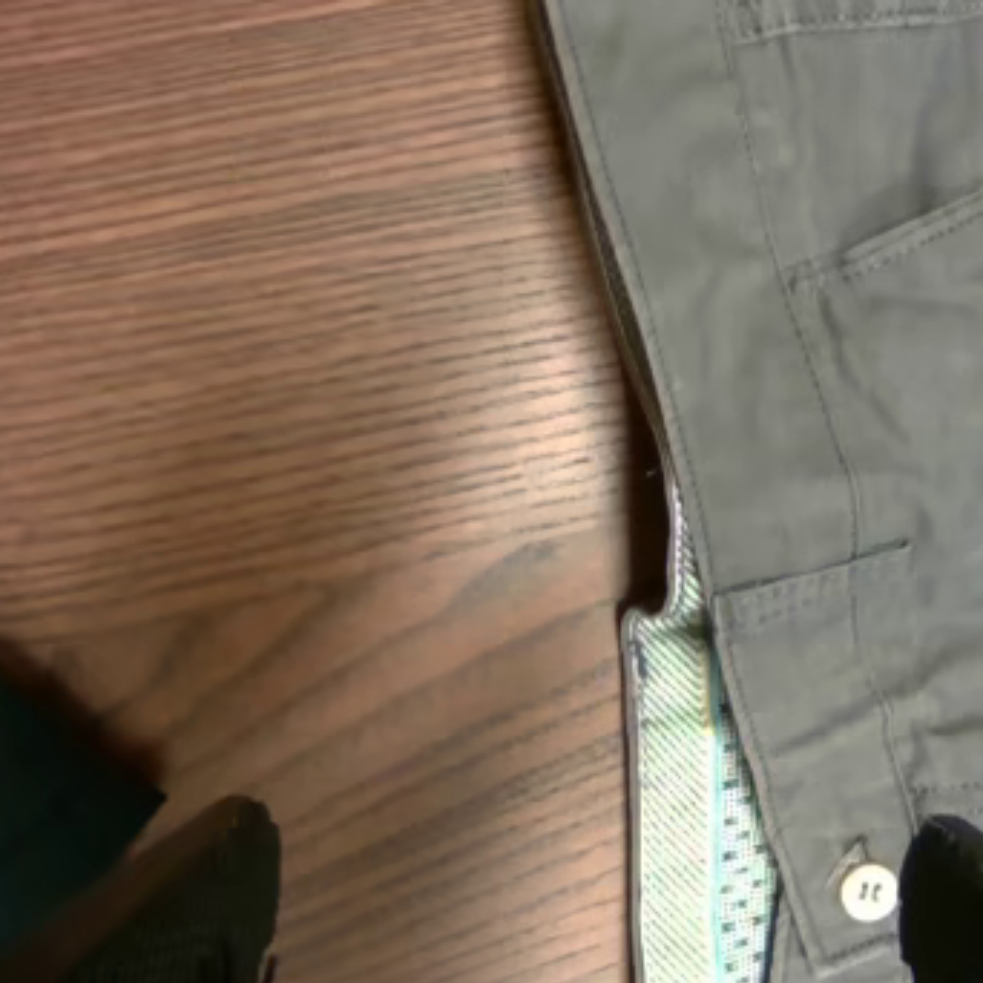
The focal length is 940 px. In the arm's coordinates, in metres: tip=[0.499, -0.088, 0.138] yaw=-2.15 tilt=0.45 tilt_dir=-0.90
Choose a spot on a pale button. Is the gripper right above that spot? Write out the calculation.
Pale button: pixel (860, 892)
Going straight down, the gripper lands at: (511, 635)
Offset right in the image ≈ 0.094 m
Offset up in the image ≈ -0.071 m
Image right, in the arm's axes = (cos(yaw), sin(yaw)) = (cos(-2.15), sin(-2.15)) = (-0.547, -0.837)
Image up, in the arm's axes = (-sin(yaw), cos(yaw)) = (0.837, -0.547)
Move = offset right · image right + offset up · image up = 0.094 · (-0.547, -0.837) + (-0.071) · (0.837, -0.547) = (-0.111, -0.040) m
Goal = tip + move = (0.499, -0.088) + (-0.111, -0.040) = (0.388, -0.128) m
Distance to move = √((-0.111)² + (-0.040)²) = 0.118 m
Lined up (within 0.02 m)? 0.118 ≥ 0.02, so no
